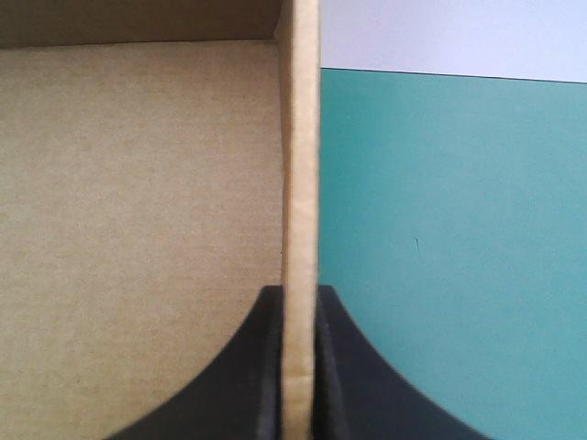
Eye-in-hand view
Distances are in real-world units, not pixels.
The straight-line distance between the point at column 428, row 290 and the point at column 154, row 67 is thirty centimetres.
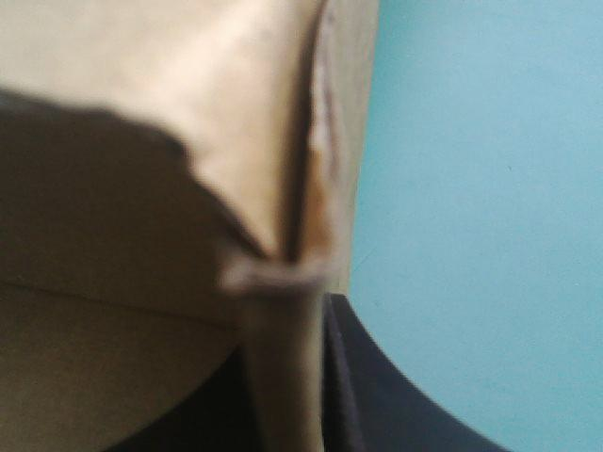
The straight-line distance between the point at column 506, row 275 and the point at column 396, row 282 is five centimetres.
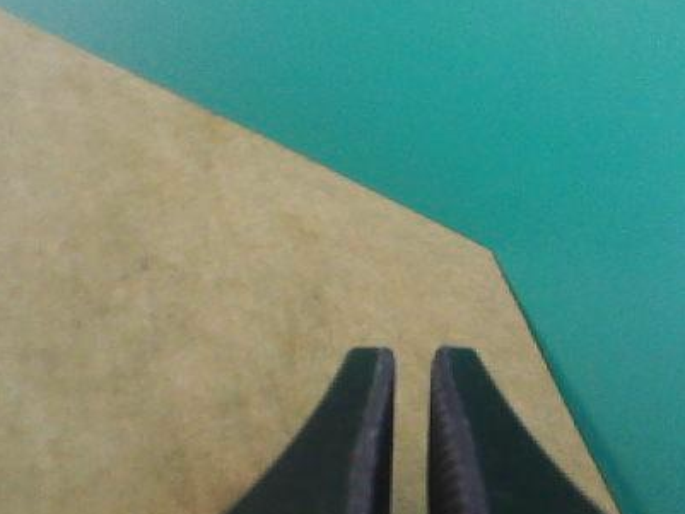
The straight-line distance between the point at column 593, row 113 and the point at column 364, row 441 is fifteen centimetres.
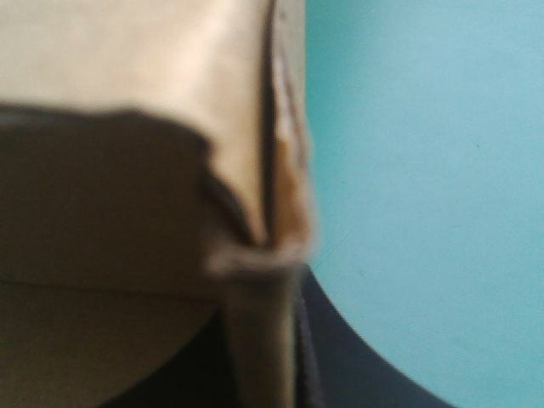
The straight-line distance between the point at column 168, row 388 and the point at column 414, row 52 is thirty centimetres.
